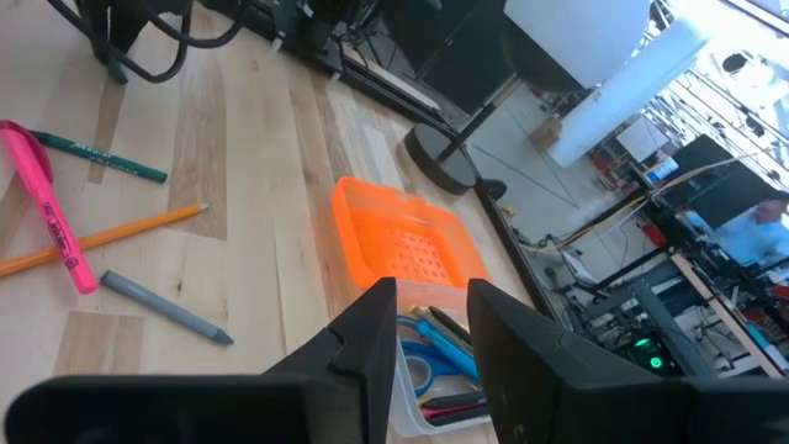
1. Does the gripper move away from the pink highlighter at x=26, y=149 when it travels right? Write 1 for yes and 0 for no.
1
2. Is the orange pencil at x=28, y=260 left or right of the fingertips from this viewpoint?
left
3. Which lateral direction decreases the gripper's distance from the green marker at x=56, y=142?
left
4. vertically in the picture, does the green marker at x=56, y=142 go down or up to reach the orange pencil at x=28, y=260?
down
